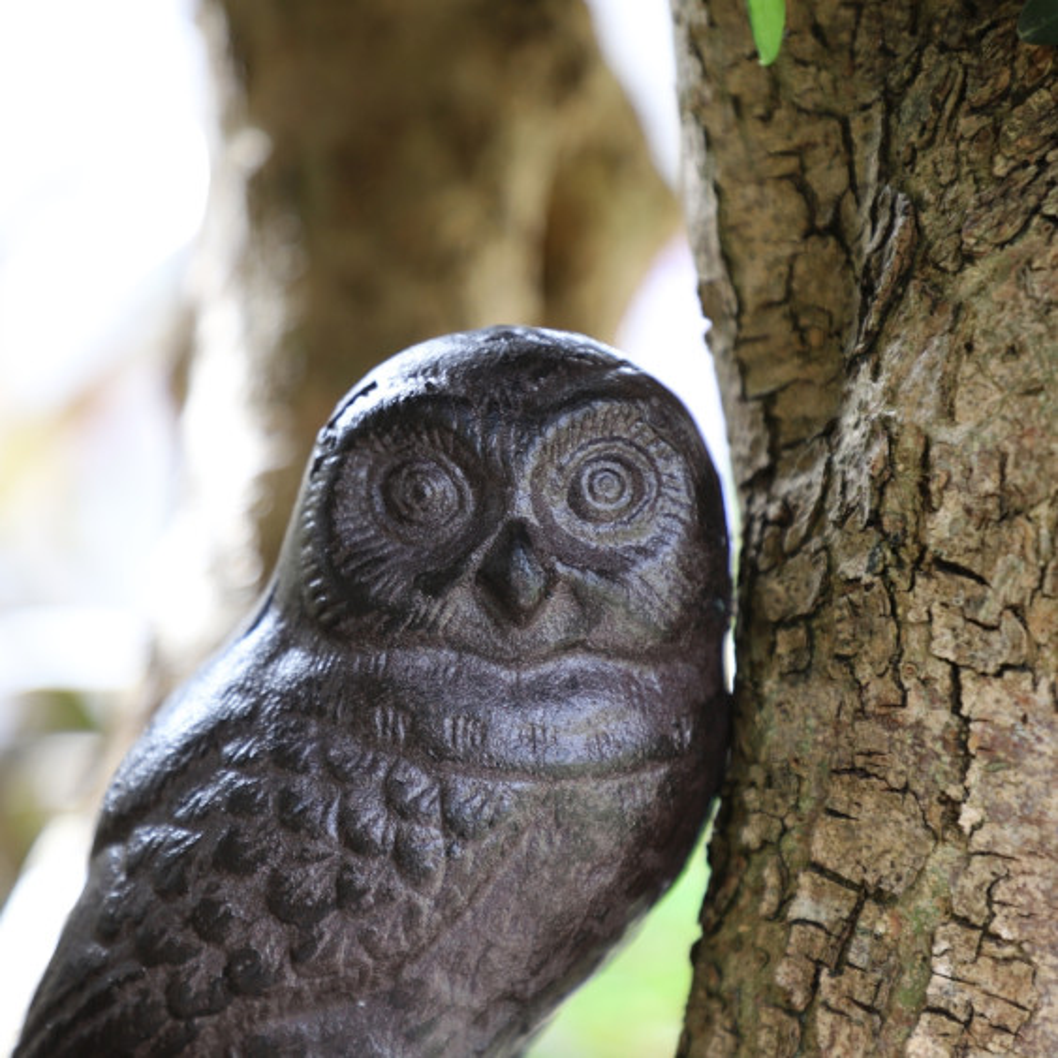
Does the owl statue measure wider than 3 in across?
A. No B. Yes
B
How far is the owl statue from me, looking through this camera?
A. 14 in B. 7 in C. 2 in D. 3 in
A
